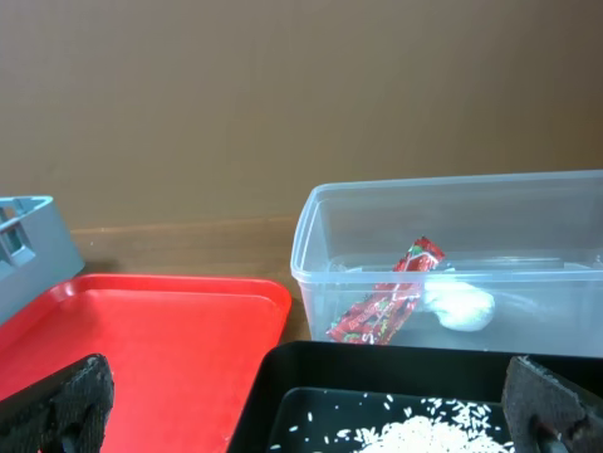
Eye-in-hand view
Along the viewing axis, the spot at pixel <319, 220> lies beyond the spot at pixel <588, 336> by 0.14 m.
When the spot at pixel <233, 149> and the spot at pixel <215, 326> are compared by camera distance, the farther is the spot at pixel <233, 149>.
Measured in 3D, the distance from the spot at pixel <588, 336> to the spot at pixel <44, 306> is 0.52 m.
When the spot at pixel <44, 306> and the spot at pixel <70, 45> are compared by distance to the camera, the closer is the spot at pixel <44, 306>.
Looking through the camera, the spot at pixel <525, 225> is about 0.42 m away.
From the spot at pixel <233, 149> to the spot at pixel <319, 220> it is 0.25 m.
